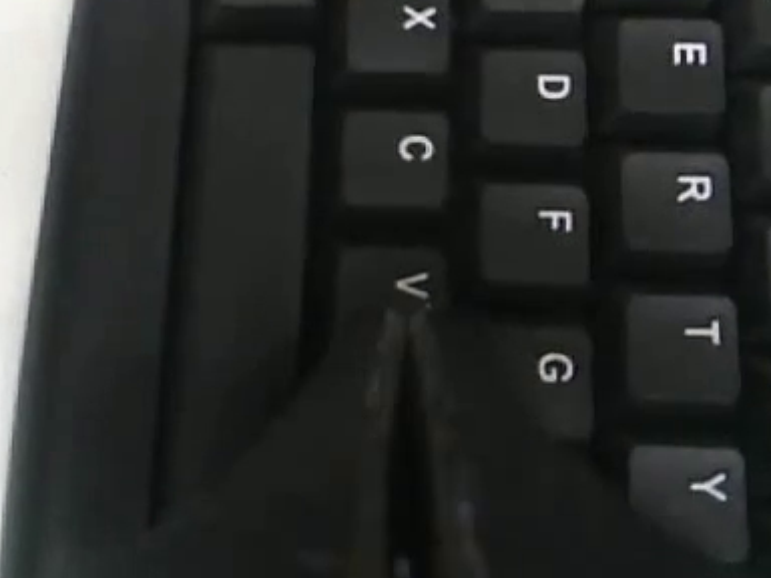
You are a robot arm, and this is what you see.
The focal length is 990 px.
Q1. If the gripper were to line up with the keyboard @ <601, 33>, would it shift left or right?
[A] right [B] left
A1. [A]

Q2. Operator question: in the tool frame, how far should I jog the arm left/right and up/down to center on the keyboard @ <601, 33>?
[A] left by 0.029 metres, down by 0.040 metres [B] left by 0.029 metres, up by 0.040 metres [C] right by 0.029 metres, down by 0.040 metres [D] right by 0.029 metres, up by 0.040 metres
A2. [D]

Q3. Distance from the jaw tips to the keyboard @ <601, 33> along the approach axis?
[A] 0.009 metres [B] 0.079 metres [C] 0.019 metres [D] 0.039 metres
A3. [D]

